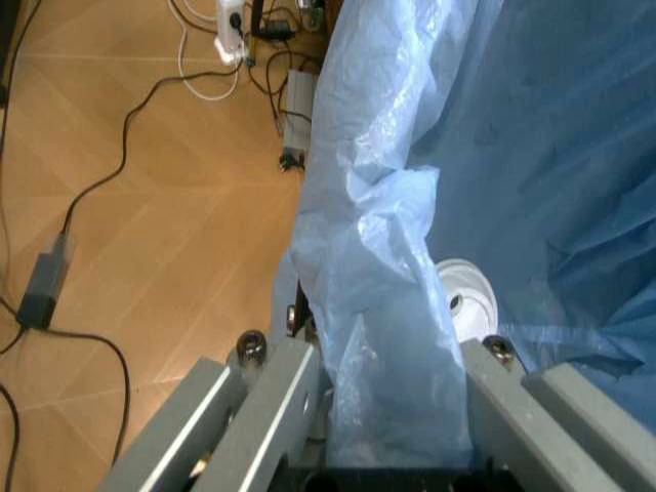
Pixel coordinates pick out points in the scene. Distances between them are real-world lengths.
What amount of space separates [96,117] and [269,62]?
549mm

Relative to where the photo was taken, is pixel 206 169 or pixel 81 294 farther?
pixel 206 169

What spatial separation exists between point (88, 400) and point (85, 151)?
0.511 m

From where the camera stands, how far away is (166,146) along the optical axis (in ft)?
3.164

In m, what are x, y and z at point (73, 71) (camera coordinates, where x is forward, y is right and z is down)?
(0.990, -0.767, -0.386)

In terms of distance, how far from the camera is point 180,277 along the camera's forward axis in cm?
83.8

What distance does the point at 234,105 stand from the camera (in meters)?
1.069

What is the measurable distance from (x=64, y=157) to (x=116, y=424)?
566 millimetres

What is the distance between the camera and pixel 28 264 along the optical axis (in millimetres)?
772

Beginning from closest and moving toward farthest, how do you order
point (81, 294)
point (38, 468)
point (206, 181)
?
point (38, 468)
point (81, 294)
point (206, 181)

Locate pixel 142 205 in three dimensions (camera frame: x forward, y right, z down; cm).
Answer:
(88.4, -49.6, -7.5)

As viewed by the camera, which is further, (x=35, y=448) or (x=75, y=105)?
(x=75, y=105)

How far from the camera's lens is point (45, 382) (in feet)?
2.282

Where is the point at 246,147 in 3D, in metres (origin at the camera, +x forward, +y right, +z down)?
(1.020, -0.251, -0.221)

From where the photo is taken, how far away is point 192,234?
0.885m

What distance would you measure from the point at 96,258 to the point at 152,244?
0.414 ft

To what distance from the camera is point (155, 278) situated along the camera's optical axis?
0.823 meters

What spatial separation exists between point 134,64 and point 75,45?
180 mm

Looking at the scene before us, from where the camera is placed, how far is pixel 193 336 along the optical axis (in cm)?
79.3

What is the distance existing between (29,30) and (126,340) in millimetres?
835

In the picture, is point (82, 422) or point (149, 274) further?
point (149, 274)

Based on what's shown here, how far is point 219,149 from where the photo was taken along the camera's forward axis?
998 mm

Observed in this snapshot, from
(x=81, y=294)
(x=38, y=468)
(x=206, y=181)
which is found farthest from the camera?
(x=206, y=181)
